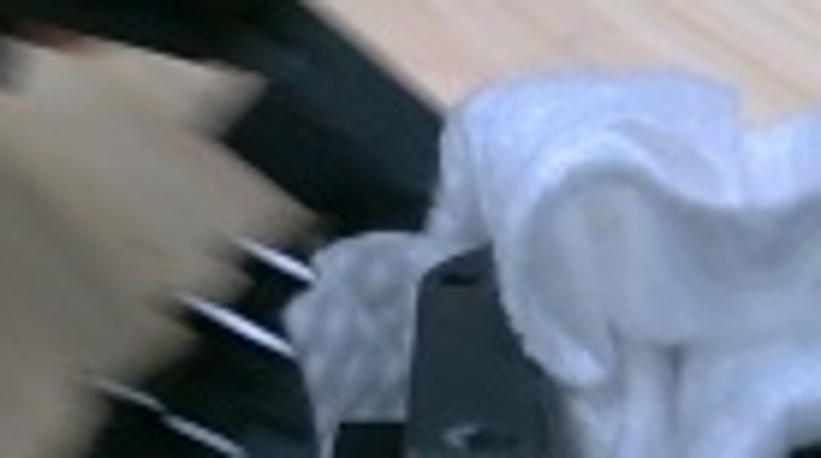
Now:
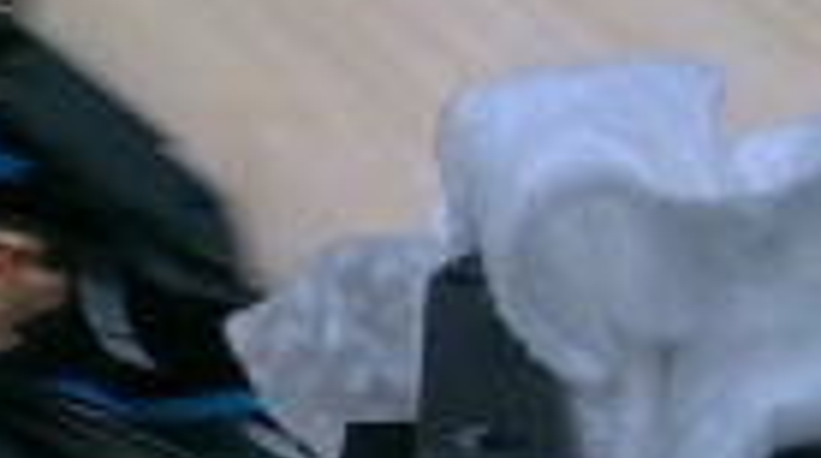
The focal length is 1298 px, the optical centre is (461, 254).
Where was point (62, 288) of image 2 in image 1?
moved
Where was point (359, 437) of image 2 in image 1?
on the gripper
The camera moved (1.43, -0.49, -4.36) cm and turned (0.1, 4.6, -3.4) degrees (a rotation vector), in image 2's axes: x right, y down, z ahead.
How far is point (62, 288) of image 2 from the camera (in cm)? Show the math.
In image 1: it moved, so can't triangulate
Estimated depth ≈ 15.1 cm
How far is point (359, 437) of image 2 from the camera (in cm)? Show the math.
In image 1: it moves with the camera, so can't triangulate
Estimated depth ≈ 8.5 cm
